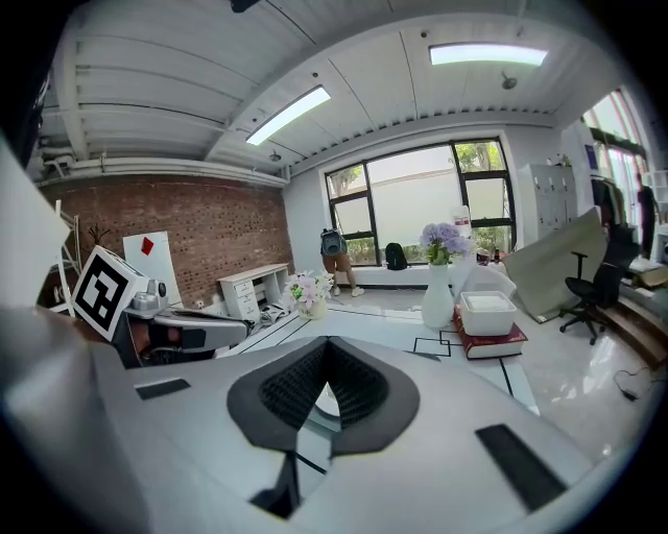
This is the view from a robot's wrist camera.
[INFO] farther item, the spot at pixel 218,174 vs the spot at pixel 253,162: The spot at pixel 253,162
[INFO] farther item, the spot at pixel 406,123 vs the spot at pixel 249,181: The spot at pixel 249,181
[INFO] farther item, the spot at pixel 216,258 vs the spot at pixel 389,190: The spot at pixel 389,190
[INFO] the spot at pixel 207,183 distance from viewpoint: 7.3 ft
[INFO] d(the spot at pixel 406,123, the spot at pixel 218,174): 11.4 ft
